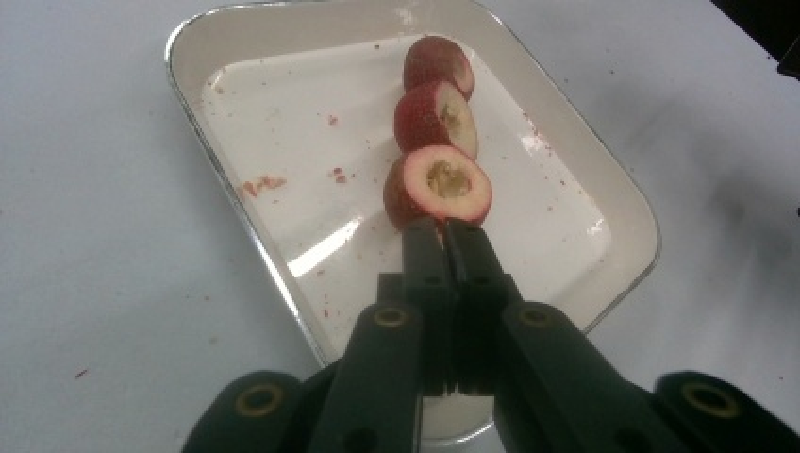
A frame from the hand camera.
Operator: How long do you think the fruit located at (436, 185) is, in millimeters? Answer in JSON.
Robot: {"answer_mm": 29}
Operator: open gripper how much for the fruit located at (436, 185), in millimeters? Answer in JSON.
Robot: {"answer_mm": 20}
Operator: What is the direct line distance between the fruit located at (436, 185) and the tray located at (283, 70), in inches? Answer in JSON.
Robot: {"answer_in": 3.5}
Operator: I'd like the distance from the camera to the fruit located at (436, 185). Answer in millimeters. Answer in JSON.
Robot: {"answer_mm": 102}
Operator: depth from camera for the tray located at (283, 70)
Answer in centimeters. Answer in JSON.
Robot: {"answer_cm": 15.4}
